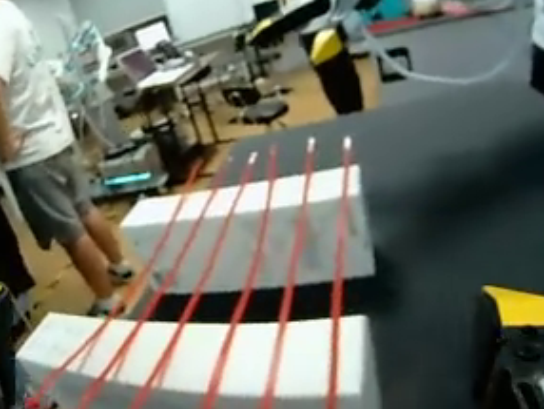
Judging by eye, point 198,387 is 23 centimeters from the camera.
Looking through the camera, point 8,50 is about 105 centimeters away.
From the lens, point 398,257 is about 45 centimeters away.
